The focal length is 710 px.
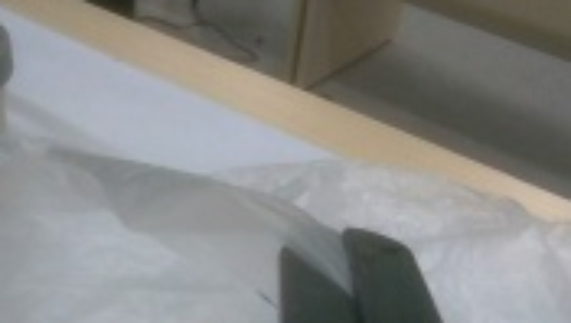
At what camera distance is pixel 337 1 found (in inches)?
77.12

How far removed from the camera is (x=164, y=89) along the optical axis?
50.7cm

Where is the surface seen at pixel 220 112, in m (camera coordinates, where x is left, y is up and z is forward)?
(0.044, 0.032, 0.488)

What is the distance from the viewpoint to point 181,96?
50.1 cm

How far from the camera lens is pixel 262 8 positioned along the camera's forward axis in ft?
8.31

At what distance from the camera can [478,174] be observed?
1.607ft

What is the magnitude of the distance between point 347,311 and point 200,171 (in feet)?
1.13

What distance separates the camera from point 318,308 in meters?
0.09

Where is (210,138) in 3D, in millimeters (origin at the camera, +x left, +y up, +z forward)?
(48, 14, 459)

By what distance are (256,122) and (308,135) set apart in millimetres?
46

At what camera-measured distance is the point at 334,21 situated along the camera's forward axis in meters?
2.00

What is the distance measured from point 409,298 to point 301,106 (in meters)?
0.46

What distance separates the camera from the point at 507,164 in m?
1.87

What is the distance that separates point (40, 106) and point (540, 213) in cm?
32.9

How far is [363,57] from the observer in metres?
2.28

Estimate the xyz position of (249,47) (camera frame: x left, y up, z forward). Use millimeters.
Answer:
(112, 349, 2258)

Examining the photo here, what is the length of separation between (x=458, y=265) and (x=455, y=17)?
148.3 cm
